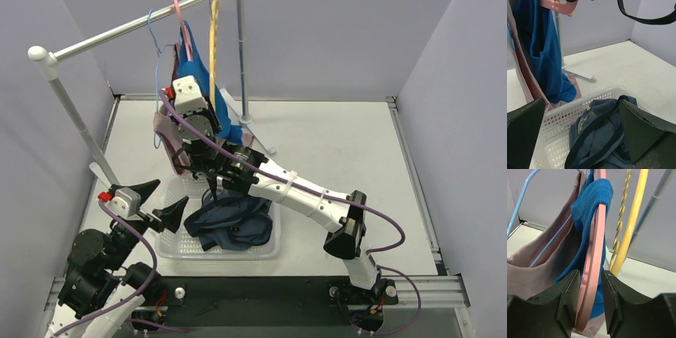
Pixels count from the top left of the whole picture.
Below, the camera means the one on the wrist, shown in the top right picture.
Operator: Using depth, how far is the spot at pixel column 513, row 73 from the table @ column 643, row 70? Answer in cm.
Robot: Around 66.2 cm, point to point.
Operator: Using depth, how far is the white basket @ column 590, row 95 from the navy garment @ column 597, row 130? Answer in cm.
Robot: Around 10.5 cm, point to point.
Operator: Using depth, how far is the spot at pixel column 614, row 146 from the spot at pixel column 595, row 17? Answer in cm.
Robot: Around 71.2 cm, point to point.
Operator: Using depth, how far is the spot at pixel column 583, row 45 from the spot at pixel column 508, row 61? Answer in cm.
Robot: Around 43.8 cm, point to point.
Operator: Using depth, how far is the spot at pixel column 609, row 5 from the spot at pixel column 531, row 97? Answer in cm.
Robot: Around 75.4 cm, point to point.
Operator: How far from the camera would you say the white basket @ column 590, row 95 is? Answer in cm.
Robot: Looks like 42.9 cm.
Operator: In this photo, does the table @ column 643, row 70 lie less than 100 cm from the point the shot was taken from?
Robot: yes
